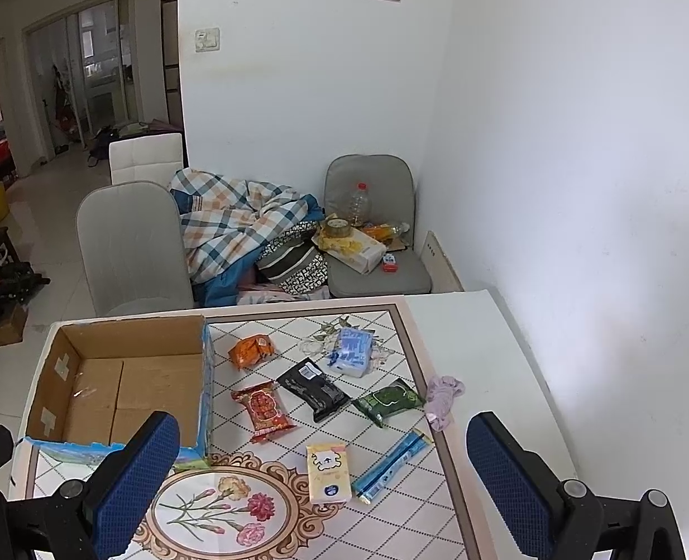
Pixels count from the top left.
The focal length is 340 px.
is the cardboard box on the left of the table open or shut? open
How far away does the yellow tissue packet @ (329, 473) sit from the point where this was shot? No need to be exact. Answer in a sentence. It's 47 centimeters away.
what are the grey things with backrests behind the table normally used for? sitting on
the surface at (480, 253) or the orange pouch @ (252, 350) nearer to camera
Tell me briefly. Closer: the orange pouch @ (252, 350)
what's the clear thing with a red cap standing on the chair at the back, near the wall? a plastic bottle
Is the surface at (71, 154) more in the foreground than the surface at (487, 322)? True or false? False.
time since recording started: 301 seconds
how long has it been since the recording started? it's been 301 seconds since the recording started.
